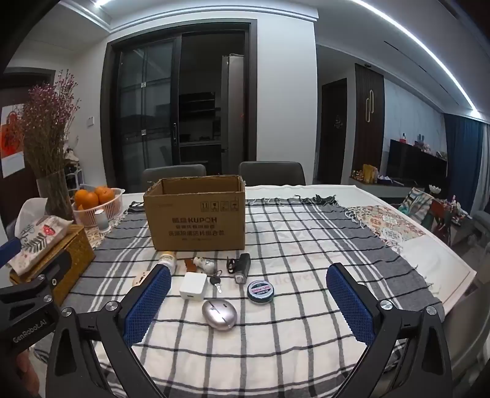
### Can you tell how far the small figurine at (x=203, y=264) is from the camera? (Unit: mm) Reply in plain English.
Looking through the camera, the small figurine at (x=203, y=264) is about 370 mm away.

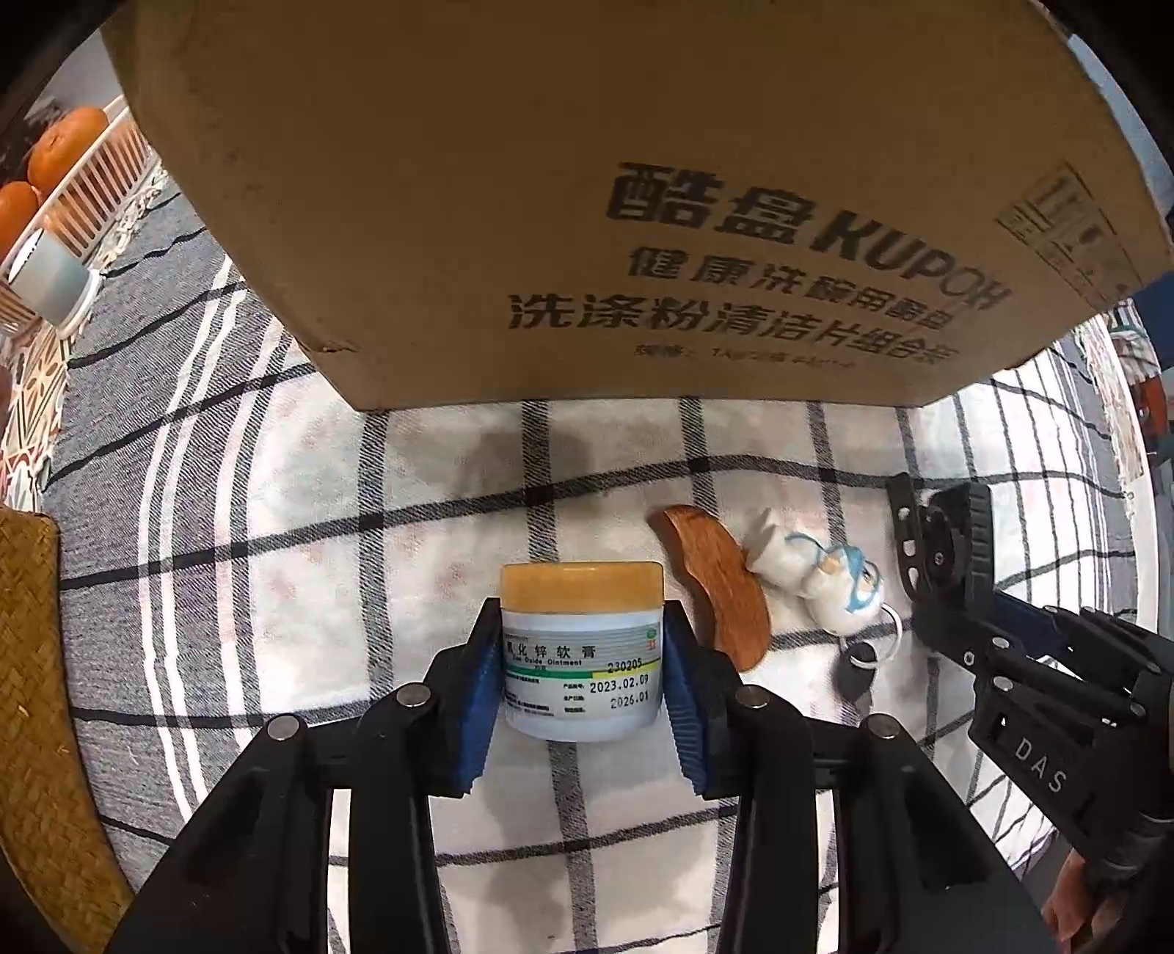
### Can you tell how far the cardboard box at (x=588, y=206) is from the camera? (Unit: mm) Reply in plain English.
Looking through the camera, the cardboard box at (x=588, y=206) is about 57 mm away.

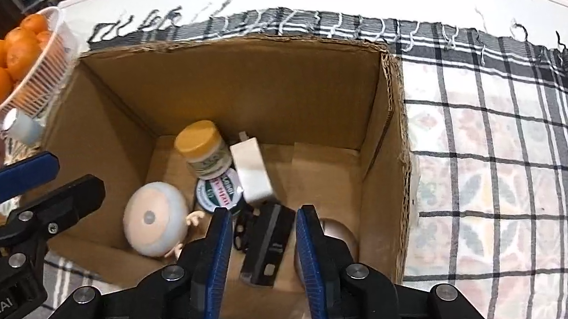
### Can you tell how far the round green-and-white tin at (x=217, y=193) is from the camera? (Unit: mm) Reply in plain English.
Looking through the camera, the round green-and-white tin at (x=217, y=193) is about 266 mm away.

